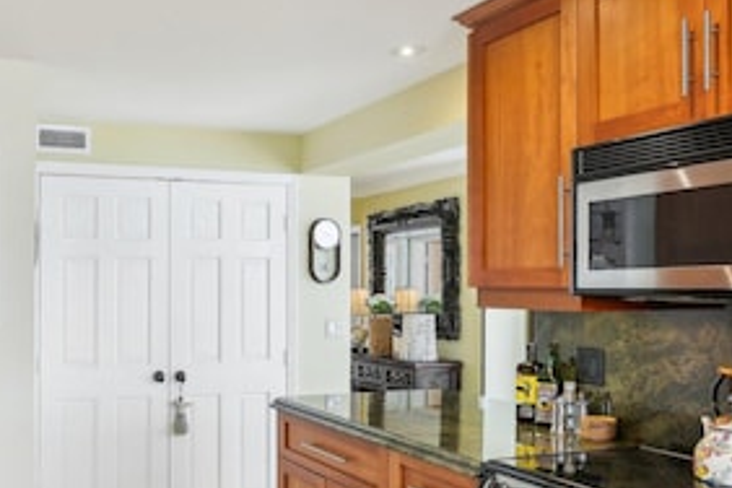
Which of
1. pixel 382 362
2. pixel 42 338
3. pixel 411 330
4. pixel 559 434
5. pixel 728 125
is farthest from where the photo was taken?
pixel 382 362

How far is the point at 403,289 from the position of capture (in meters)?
7.20

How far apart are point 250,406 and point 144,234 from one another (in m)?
1.20

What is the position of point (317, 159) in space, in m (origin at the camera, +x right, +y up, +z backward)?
(-0.31, 0.50, -5.15)

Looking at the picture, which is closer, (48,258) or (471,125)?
(471,125)

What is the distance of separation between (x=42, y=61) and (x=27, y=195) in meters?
0.57

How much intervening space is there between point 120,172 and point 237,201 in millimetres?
726

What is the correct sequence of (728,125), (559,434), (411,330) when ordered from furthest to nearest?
1. (411,330)
2. (559,434)
3. (728,125)

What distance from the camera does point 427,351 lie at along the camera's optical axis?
200 inches

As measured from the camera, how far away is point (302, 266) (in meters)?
5.18

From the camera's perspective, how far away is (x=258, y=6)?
9.60ft

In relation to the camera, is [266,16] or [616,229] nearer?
[616,229]

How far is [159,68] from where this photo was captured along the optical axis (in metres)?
3.66

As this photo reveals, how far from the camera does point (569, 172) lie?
2.65 metres

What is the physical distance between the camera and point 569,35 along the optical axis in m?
2.68

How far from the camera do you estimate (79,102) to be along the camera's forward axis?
4.22 metres

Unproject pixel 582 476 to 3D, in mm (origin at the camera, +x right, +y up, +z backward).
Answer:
(535, -596, -2289)

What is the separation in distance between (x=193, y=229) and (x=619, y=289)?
291 centimetres

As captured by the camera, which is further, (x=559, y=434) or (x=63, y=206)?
(x=63, y=206)

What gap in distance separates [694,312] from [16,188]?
247cm

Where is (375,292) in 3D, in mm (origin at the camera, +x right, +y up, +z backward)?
(46, -428, -7589)

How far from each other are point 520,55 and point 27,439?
7.76ft

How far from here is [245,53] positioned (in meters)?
3.48
